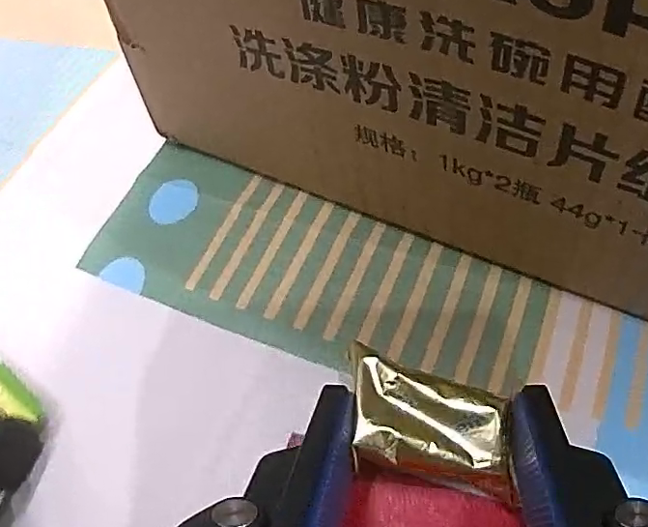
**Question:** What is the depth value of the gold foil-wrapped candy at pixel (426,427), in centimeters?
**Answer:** The range from the camera to the gold foil-wrapped candy at pixel (426,427) is 12 centimeters.

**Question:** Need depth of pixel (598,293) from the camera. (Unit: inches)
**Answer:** From the viewpoint of this photo, pixel (598,293) is 5 inches away.

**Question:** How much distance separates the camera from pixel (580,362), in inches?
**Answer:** The camera sees pixel (580,362) at a depth of 5 inches.

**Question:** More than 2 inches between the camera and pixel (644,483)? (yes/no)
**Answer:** Yes

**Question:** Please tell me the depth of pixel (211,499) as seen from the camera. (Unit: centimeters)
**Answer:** From the lens, pixel (211,499) is about 13 centimeters away.

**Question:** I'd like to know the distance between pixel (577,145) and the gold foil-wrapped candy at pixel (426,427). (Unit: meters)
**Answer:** A string stretched from pixel (577,145) to the gold foil-wrapped candy at pixel (426,427) would measure 0.06 meters.

